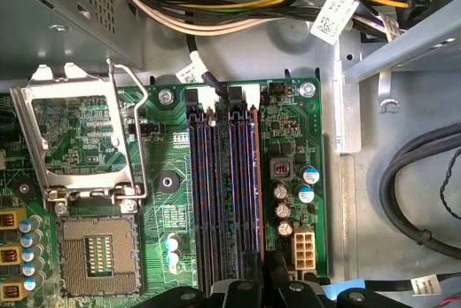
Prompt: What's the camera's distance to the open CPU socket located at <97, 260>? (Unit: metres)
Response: 0.182 m

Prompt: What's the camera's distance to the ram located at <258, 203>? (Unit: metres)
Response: 0.171 m

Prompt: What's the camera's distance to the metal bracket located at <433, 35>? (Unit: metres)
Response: 0.097 m

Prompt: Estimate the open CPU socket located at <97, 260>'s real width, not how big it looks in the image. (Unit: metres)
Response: 0.041 m

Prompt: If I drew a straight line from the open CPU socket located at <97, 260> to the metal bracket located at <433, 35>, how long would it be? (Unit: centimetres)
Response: 17.8 cm

